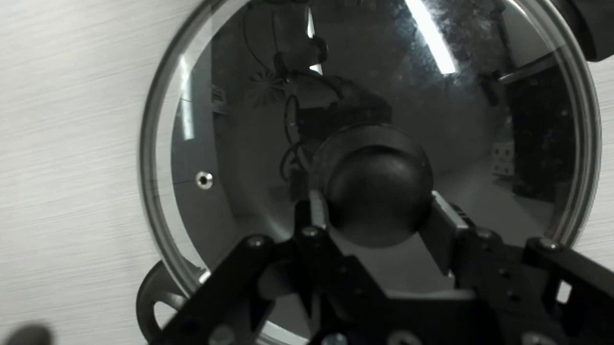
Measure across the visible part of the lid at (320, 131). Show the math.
Actual size ~ 26.4 cm
Opposite edges: (140, 155), (594, 95)
Size in the image = sqrt((594 - 140)**2 + (155 - 95)**2) = 458 px
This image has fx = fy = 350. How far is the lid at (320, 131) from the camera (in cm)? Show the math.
Distance from the camera = focal length * actual size / size in the image = 350 * 26.4 / 458 = 20.2 cm
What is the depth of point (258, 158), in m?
0.215
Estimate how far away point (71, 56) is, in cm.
33.6
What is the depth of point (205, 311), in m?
0.088
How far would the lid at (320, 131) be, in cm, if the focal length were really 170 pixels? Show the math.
Distance from the camera = focal length * actual size / size in the image = 170 * 26.4 / 458 = 9.8 cm
